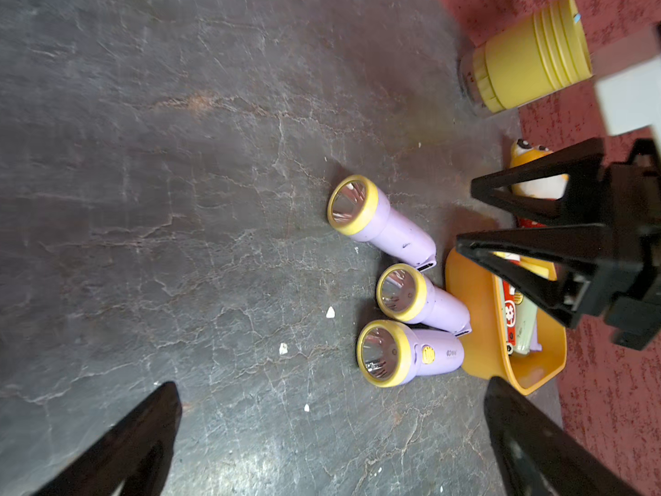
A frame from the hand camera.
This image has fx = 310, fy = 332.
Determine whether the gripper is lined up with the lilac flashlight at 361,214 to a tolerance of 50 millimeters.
yes
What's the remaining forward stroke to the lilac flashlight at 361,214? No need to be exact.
142 millimeters
